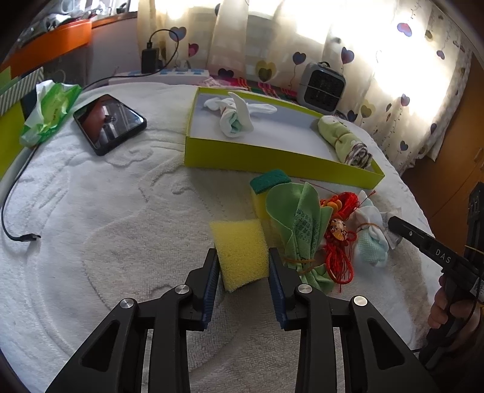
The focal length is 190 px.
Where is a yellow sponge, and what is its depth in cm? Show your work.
Position in the image: (241, 246)
Endpoints: (235, 221), (249, 282)
Apparent size = sqrt((249 - 235)^2 + (282 - 221)^2) = 63 px
Physical size ≈ 3.8 cm
Depth = focal length * physical size / apparent size = 190 * 3.8 / 63 = 11.5 cm
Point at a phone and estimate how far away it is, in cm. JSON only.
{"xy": [106, 121], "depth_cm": 18.3}
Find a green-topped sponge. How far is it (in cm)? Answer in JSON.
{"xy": [263, 183], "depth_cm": 13.6}
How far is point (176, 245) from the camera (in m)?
0.132
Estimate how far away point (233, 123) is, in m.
0.201
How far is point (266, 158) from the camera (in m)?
0.177
